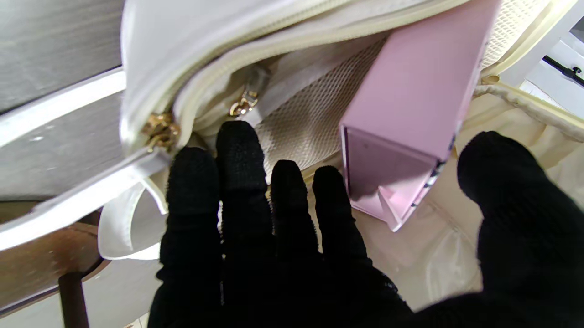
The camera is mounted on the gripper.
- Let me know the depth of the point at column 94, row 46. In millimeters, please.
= 109
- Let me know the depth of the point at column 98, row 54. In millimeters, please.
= 112
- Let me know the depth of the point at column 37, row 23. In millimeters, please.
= 93
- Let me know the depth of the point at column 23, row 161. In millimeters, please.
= 127
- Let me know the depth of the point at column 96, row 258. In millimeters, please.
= 206
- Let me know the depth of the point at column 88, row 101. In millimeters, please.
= 124
